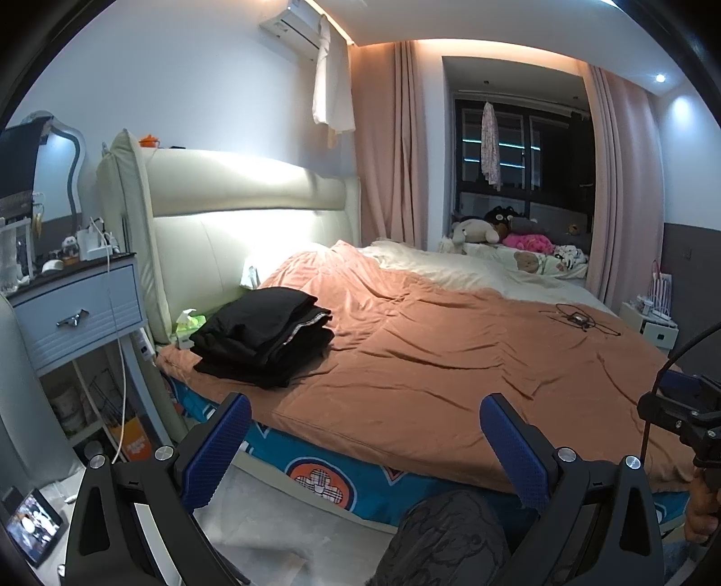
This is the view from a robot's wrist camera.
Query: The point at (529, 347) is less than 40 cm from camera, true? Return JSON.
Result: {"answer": false}
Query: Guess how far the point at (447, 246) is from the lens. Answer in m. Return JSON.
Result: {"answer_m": 1.93}
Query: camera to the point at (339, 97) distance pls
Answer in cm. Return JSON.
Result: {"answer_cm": 140}
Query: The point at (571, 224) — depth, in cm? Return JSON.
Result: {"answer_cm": 210}
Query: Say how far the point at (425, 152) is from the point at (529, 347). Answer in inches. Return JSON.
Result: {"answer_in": 64}
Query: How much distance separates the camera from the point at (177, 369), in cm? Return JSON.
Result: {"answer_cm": 60}
